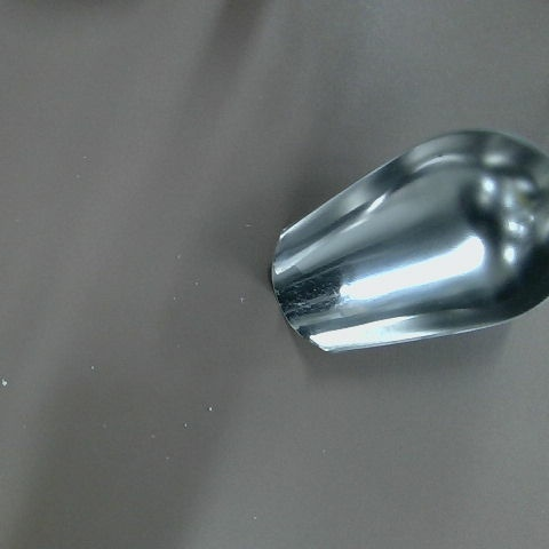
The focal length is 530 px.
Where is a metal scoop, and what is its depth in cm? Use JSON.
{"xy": [444, 243], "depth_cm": 27.6}
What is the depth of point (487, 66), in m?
0.308
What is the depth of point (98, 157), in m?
0.316
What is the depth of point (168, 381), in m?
0.297
